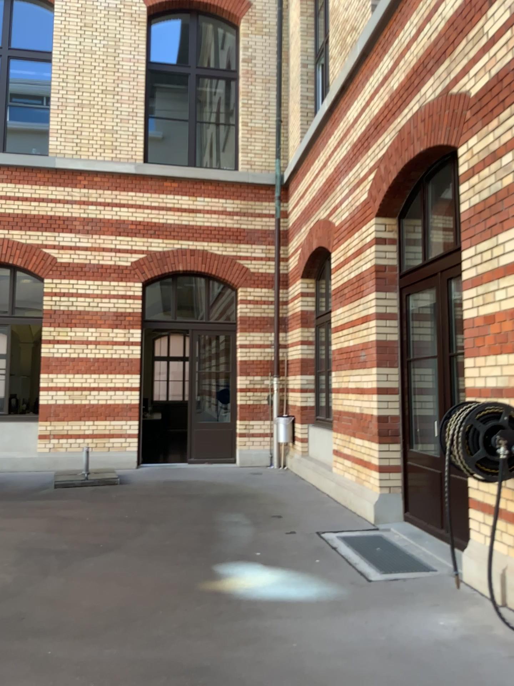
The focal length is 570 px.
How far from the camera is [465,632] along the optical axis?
3.10 metres

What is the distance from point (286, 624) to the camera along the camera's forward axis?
3.25m

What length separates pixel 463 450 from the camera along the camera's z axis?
3.27 meters

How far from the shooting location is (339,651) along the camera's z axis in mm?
2928

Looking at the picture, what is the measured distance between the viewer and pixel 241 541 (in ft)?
16.1

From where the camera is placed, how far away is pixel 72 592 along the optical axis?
12.4 feet

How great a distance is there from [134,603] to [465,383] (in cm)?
273

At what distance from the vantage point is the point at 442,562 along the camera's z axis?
4293 millimetres

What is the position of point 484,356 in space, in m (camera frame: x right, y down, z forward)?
(1.57, 0.11, 3.95)

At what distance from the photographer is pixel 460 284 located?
4.17 m

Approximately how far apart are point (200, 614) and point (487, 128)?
3639 millimetres

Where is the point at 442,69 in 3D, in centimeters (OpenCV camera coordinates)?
(147, -217, 455)

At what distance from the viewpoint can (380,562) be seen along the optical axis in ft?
14.1

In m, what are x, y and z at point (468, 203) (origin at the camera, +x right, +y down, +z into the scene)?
(1.50, -0.98, 4.05)
